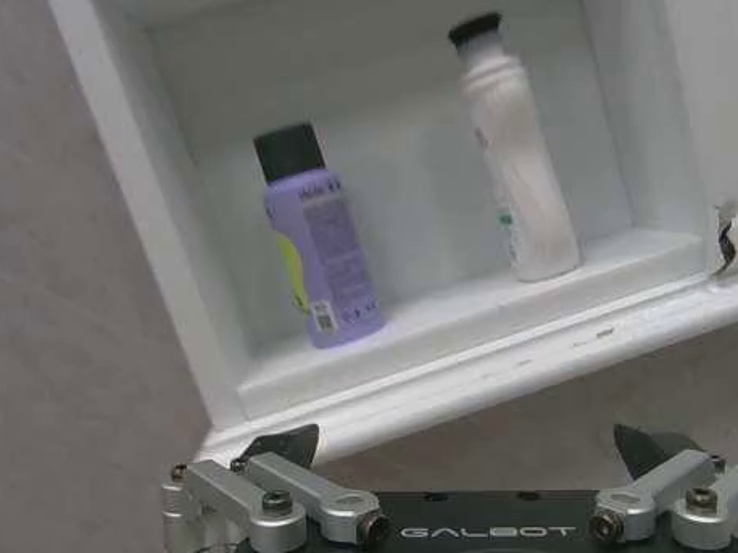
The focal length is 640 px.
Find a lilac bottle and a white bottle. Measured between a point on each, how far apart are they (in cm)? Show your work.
Lilac bottle: pixel (316, 241), depth: about 33.4 cm
White bottle: pixel (513, 155), depth: about 34.9 cm
Gap across the image: about 11.6 cm
Depth gap = 34.9 - 33.4 = 1.5 cm
Distance = sqrt(gap across the image^2 + depth gap^2) = sqrt(11.6^2 + 1.5^2) = 11.7 cm
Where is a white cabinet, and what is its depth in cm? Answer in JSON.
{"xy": [402, 381], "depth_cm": 32.3}
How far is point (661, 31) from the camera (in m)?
0.32
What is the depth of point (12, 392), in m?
0.41
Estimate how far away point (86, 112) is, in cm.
38.0
